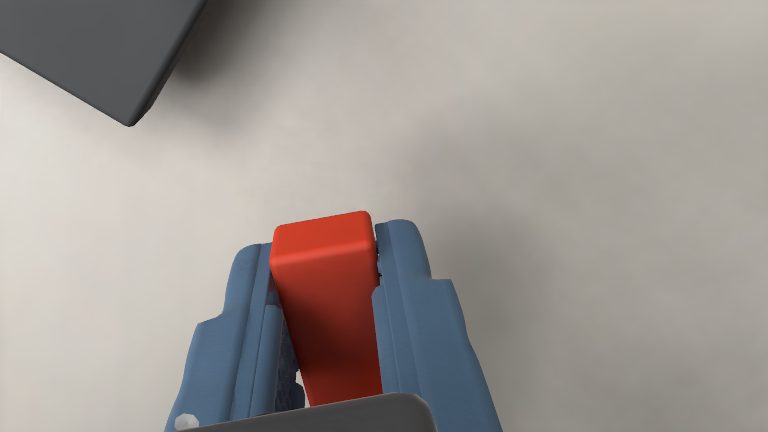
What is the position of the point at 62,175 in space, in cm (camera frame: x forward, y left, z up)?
(18.8, 10.0, 1.3)

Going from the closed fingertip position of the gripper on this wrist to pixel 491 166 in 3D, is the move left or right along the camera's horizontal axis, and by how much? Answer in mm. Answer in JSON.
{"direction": "right", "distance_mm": 48}

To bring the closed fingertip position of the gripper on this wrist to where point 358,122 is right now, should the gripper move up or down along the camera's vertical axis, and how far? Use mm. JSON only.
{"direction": "up", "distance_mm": 45}

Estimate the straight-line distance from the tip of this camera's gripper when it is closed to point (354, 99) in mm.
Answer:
58

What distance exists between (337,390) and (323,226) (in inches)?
1.65

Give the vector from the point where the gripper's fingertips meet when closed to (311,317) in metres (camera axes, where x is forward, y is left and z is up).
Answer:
(-0.016, 0.004, -0.008)

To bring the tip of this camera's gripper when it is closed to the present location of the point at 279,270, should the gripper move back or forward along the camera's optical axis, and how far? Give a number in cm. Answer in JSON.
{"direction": "back", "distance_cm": 2.3}

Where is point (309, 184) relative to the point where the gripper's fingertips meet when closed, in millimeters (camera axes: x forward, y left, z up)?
(39, 11, 26)

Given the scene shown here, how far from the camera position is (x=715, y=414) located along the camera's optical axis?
0.26 metres

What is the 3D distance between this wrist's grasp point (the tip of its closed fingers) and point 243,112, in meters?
0.06

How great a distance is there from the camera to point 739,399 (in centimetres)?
25.4

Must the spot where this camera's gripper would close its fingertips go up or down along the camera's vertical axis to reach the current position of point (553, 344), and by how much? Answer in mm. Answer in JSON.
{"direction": "down", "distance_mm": 33}

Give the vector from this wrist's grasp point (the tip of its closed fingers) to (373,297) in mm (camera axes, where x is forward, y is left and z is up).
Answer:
(-32, -10, -1)

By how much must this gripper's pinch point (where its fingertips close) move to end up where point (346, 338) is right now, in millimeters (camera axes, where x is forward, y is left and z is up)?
(-13, -4, -13)

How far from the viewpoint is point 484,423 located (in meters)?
0.09

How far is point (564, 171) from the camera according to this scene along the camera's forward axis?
20.1 cm

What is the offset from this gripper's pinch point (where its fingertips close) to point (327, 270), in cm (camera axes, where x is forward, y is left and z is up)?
(-2.2, 0.0, 0.4)

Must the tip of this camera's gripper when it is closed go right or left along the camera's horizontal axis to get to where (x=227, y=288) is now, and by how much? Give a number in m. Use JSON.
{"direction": "left", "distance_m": 0.022}

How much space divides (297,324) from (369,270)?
0.86 inches

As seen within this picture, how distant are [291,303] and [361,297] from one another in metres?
0.02
